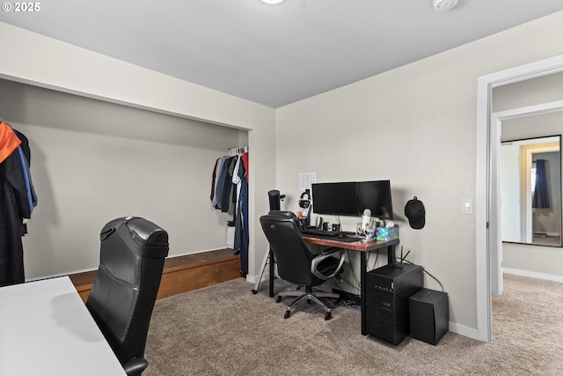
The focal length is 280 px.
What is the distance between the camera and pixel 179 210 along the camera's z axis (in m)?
4.23

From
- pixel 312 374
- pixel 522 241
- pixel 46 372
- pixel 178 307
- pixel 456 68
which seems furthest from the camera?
pixel 522 241

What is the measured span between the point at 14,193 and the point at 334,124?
3166 millimetres

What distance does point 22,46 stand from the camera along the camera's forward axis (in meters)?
2.19

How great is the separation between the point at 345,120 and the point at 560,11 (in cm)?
190

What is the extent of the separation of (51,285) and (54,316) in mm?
525

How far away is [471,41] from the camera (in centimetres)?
243

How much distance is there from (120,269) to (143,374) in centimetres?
130

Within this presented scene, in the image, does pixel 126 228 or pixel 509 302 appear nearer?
pixel 126 228

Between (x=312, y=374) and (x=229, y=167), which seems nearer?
(x=312, y=374)

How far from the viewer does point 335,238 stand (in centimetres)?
290

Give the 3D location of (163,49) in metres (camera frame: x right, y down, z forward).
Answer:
(-1.04, -1.22, 2.50)

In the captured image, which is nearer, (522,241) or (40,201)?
(40,201)

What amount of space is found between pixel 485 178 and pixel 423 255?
88cm

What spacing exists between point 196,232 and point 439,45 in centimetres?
382

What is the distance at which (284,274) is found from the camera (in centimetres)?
295

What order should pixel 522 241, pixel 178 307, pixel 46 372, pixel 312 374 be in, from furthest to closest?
pixel 522 241, pixel 178 307, pixel 312 374, pixel 46 372

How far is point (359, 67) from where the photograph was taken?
2.91 meters

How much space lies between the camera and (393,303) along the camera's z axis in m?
2.26

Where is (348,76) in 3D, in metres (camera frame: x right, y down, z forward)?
(0.74, -1.23, 3.12)

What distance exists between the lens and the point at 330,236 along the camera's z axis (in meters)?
2.96

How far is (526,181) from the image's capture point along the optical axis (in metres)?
4.19

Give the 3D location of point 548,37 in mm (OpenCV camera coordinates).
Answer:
(1961, -1105, 2090)
